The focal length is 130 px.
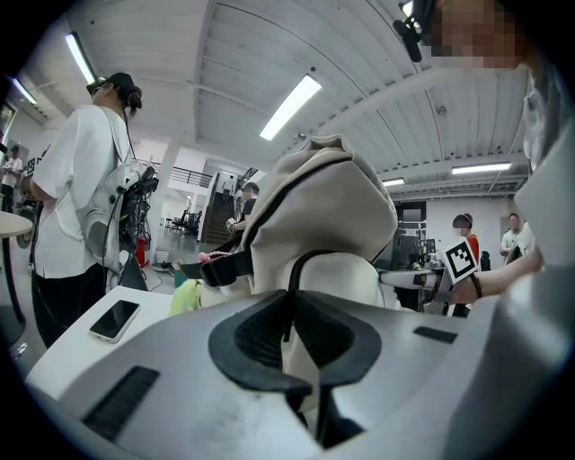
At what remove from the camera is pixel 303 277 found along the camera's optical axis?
138 millimetres

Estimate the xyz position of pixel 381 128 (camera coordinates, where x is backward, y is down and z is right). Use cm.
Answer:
(-162.9, -153.5, 145.8)

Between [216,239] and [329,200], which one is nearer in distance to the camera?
[329,200]

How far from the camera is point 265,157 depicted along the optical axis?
318.3cm

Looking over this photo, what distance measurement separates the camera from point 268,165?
3356 millimetres

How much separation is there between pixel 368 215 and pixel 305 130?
2556 mm

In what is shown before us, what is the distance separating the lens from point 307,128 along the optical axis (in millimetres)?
2045

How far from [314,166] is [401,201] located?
4922 mm

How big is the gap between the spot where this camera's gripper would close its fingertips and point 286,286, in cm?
3.0

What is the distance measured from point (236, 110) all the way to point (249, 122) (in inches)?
13.04

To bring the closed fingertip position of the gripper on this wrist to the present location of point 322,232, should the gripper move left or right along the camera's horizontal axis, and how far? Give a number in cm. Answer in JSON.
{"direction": "right", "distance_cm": 3.2}

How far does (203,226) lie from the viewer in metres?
4.082

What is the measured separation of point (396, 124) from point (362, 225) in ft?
8.147

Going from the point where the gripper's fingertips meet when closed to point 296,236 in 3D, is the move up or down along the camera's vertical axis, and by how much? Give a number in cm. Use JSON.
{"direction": "up", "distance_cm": 4.1}

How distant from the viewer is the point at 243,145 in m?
2.705

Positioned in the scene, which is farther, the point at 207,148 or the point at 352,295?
the point at 207,148

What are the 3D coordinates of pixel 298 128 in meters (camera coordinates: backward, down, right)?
(-2.052, -1.695, 0.165)

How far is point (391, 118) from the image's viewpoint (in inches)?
53.75

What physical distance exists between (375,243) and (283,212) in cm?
21.5

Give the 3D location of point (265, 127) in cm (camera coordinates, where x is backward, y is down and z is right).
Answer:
(-163.1, -137.3, -32.9)

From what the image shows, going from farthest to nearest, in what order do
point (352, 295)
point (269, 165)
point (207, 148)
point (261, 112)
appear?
point (269, 165) → point (207, 148) → point (261, 112) → point (352, 295)

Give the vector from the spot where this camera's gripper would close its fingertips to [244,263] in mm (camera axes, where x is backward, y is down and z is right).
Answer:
(-30, -12, -56)

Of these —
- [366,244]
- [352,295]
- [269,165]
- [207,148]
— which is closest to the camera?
[352,295]

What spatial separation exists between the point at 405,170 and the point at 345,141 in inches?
141.19

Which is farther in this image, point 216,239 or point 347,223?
point 216,239

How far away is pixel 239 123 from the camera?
204.4 cm

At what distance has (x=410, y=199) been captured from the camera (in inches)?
128.96
